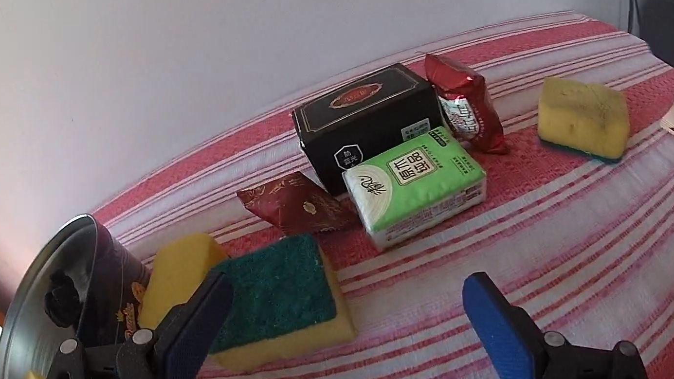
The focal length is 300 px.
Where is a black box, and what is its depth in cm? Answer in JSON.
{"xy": [368, 118], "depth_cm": 17.6}
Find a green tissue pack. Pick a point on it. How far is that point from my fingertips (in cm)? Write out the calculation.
Where the fingertips would meet: at (344, 266), depth ≈ 13.1 cm
Green tissue pack: at (414, 186), depth ≈ 15.0 cm
Ahead = object depth - fingertip depth = 15.0 - 13.1 = 1.9 cm
Right of the fingertips ≈ 3.5 cm
Down from the fingertips ≈ -3.6 cm
Total distance = √(ahead² + right² + down²) = √(1.9² + 3.5² + (-3.6)²) = 5.4 cm
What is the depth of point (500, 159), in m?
0.179
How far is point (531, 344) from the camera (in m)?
0.061
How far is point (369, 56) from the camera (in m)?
0.362
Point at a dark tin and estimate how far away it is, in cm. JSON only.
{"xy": [115, 283], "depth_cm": 13.8}
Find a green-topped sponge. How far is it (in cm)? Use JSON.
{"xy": [285, 303], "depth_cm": 12.2}
